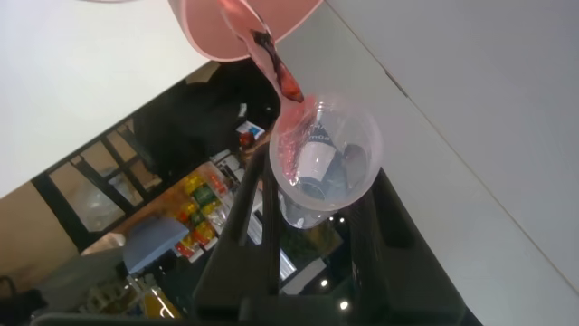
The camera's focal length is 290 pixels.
less depth (the point at column 427, row 153 vs the point at column 67, row 55): The point at column 67, row 55
the point at column 106, row 185 depth: 818 millimeters
more distant of the point at column 536, row 119 / the point at column 229, row 101: The point at column 229, row 101
